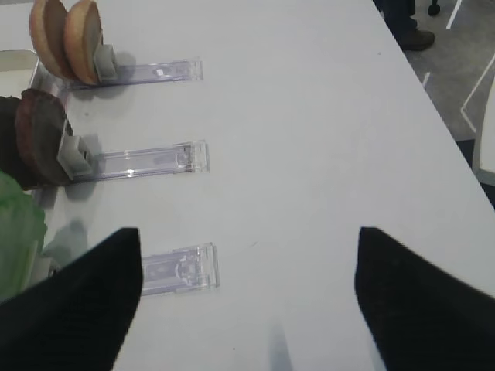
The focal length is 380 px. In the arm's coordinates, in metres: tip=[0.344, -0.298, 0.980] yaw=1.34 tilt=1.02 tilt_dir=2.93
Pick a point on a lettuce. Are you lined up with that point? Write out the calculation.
Lettuce: at (15, 233)
Spot straight below the gripper: (255, 364)
Offset right in the picture ~ -0.149 m
Offset up in the picture ~ 0.063 m
Picture right, in the arm's axes = (cos(yaw), sin(yaw)) = (cos(1.34), sin(1.34)) = (0.229, 0.973)
Picture up, in the arm's axes = (-sin(yaw), cos(yaw)) = (-0.973, 0.229)
Move = offset right * picture right + offset up * picture up = -0.149 * (0.229, 0.973) + 0.063 * (-0.973, 0.229) = (-0.095, -0.131) m
Target = tip + move = (0.344, -0.298) + (-0.095, -0.131) = (0.249, -0.429) m
Length of the move = sqrt((-0.095)**2 + (-0.131)**2) = 0.162 m
Lined up (within 0.02 m)? 0.162 >= 0.02, so no
